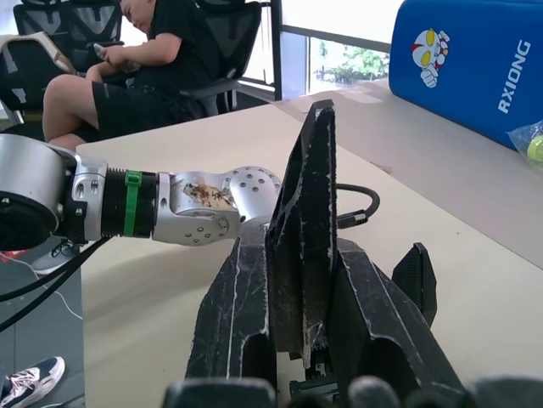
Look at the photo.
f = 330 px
Prompt: Is the seated person @ (128, 69) nearer to the camera than the point at (395, 203), or the other way round?
Response: point at (395, 203)

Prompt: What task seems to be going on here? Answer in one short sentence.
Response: No clear task is under way, as the gripper is empty over a mostly bare table.

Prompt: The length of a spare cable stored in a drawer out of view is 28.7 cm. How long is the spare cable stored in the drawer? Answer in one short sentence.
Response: The spare cable is 28.7 cm long.

Prompt: What's farther from the viewpoint: the point at (163, 219) or the point at (140, 269)?
Response: point at (140, 269)

Prompt: I'm trying to figure out how much farther back the point at (430, 35) is than the point at (183, 227). Any idea, in centimeters? A rough figure will do.
Response: 32

Prompt: Measure the point at (91, 303) to the seated person @ (128, 69), straight line. Give it in centimeters. A rough figure will do.
Response: 122

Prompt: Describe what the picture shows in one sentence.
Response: A worn black gripper points out over a pale tabletop, with a silver and black robot arm to the left, a blue case marked RXIONG at the upper right, and a person in dark clothes sitting in the background.

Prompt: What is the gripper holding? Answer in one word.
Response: Nothing

